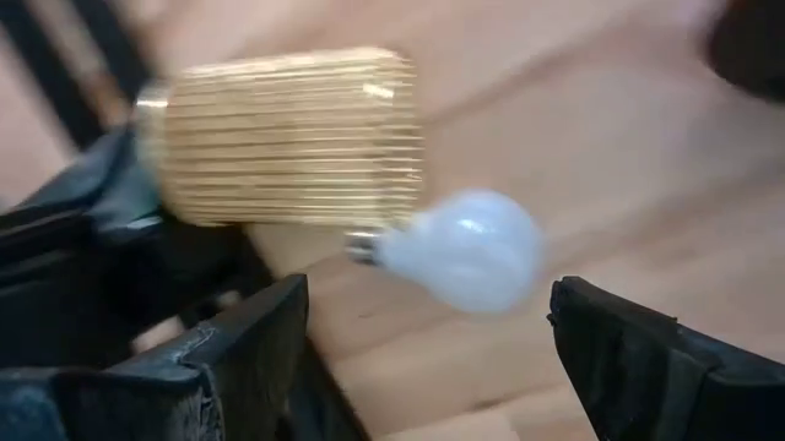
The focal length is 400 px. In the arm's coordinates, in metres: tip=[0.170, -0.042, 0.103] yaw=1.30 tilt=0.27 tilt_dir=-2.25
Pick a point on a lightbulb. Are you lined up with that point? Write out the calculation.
Lightbulb: at (466, 250)
Spot straight below the gripper: (464, 214)
Offset right in the picture ≈ 0.002 m
Offset up in the picture ≈ -0.018 m
Picture right, in the arm's axes = (cos(yaw), sin(yaw)) = (cos(1.30), sin(1.30)) = (0.267, 0.964)
Picture up, in the arm's axes = (-sin(yaw), cos(yaw)) = (-0.964, 0.267)
Move = offset right · picture right + offset up · picture up = 0.002 · (0.267, 0.964) + (-0.018) · (-0.964, 0.267) = (0.018, -0.003) m
Target = tip + move = (0.170, -0.042) + (0.018, -0.003) = (0.188, -0.045) m
Length of the move = √(0.018² + (-0.003)²) = 0.018 m
Lined up (within 0.02 m)? 0.018 < 0.02, so yes
